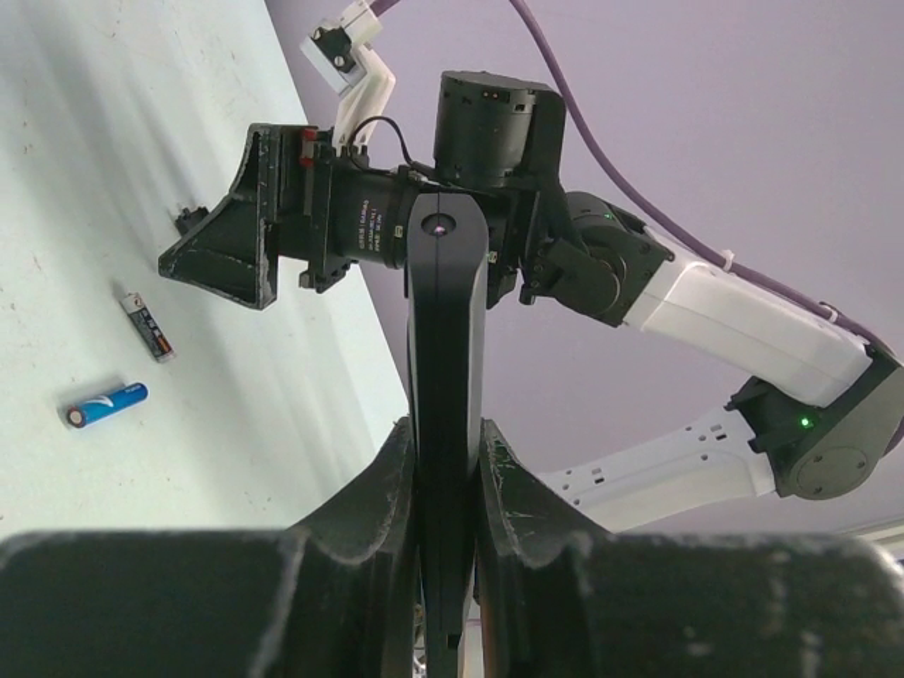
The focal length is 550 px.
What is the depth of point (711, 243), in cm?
73.6
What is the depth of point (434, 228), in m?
0.085
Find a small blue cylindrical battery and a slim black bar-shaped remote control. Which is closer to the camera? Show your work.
Small blue cylindrical battery: at (106, 407), depth ≈ 26.3 cm
Slim black bar-shaped remote control: at (447, 325), depth ≈ 8.4 cm
Comparison: 8.4 < 26.3
Closer: slim black bar-shaped remote control
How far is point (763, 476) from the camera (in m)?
0.424
